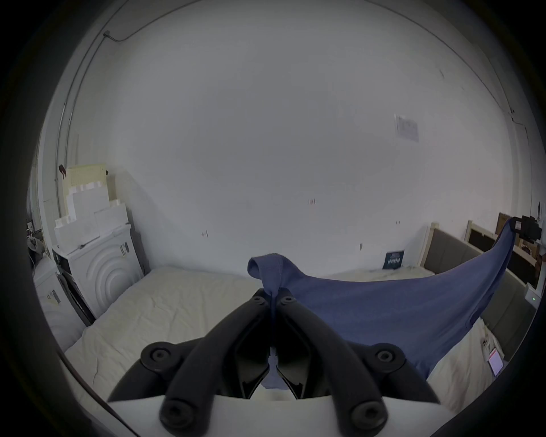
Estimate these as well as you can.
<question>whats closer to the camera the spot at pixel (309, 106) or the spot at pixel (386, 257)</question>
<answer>spot at pixel (309, 106)</answer>
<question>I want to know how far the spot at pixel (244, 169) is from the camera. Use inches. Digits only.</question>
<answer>33.0</answer>
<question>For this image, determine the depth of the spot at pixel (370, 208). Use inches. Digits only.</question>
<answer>33.6</answer>
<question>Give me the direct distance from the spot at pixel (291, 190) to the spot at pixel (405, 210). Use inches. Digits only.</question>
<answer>31.2</answer>
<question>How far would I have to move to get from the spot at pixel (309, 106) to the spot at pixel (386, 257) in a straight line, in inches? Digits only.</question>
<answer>42.4</answer>
